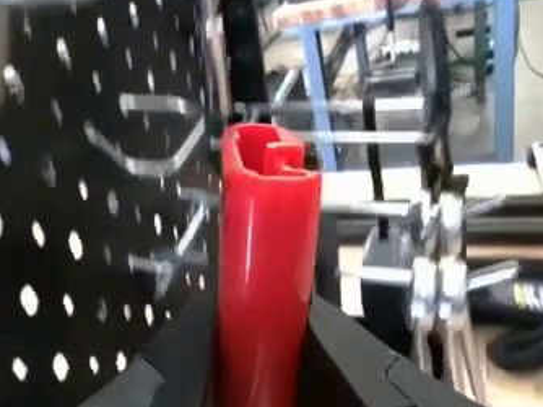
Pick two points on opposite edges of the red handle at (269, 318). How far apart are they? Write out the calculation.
Physical size ≈ 1.4 cm
Edge pixels: (219, 317), (306, 319)
Size in the image = √((306 - 219)² + (319 - 317)²) = 87 px
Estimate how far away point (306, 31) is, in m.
1.746
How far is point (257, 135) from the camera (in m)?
0.091
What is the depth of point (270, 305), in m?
0.081
